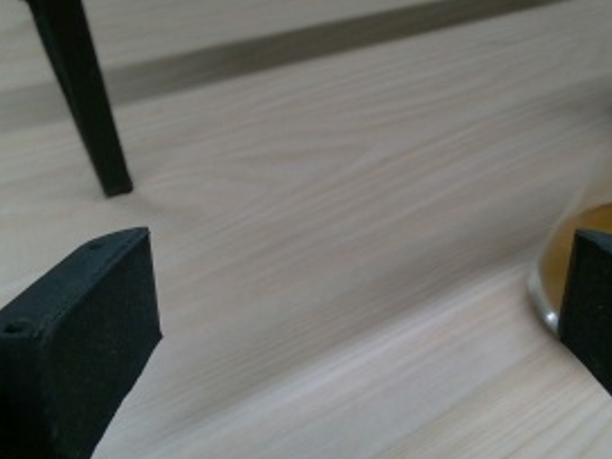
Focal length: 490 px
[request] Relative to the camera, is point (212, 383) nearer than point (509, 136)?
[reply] yes
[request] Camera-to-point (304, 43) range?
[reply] 34.8 centimetres
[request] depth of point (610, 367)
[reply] 8.5 centimetres
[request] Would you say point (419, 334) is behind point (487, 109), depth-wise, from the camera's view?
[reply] no
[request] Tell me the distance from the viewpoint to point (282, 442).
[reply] 16.4 centimetres
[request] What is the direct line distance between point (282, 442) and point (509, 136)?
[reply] 22.6 centimetres
